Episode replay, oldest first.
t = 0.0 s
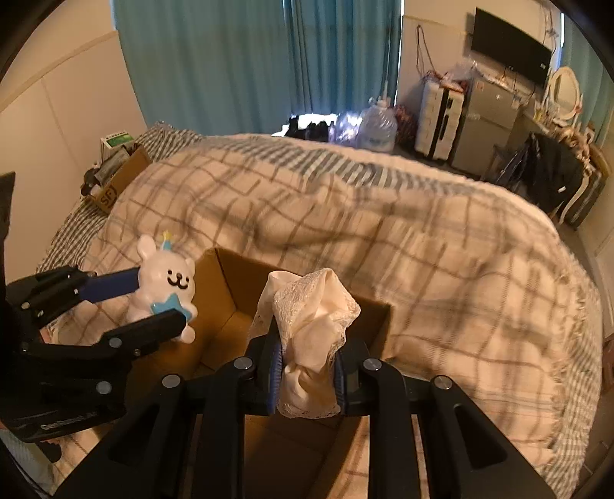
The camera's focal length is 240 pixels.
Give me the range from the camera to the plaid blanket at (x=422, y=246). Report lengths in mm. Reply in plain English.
Depth: 253 millimetres.
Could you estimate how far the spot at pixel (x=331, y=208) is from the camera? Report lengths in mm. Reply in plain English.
About 285 millimetres.
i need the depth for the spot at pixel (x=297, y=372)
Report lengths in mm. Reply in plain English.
It's roughly 88 millimetres from the lens.
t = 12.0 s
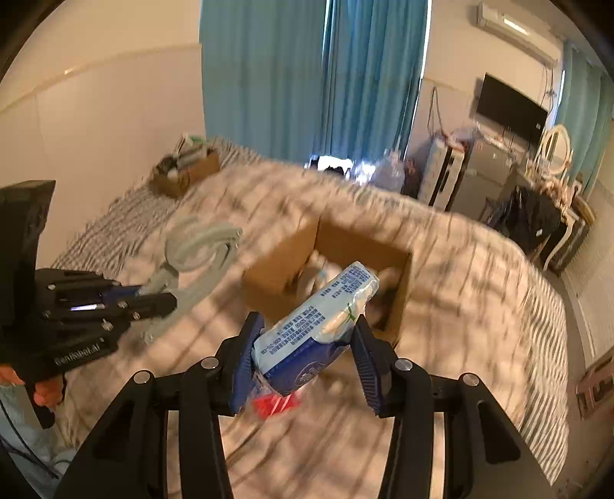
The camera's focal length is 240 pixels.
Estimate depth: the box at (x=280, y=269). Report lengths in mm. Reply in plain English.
I'd say 348 millimetres.
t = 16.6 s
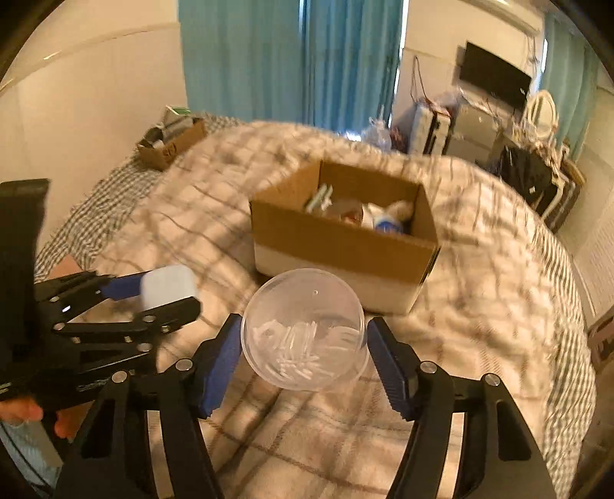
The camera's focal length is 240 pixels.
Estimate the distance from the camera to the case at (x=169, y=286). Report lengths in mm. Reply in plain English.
Around 157 millimetres.
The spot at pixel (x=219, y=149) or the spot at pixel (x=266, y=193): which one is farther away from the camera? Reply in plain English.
That's the spot at pixel (x=219, y=149).
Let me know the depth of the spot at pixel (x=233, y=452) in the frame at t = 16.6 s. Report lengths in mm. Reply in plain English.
I'd say 135 millimetres.
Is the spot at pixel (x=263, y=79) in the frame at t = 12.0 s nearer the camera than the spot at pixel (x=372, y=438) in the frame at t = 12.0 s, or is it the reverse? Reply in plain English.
That would be the spot at pixel (x=372, y=438) in the frame at t = 12.0 s.
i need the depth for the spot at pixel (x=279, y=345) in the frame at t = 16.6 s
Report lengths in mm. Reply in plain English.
It's 111 millimetres away.
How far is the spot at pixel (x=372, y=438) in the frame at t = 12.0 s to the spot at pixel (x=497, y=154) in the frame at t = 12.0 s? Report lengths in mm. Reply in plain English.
Around 2145 millimetres.
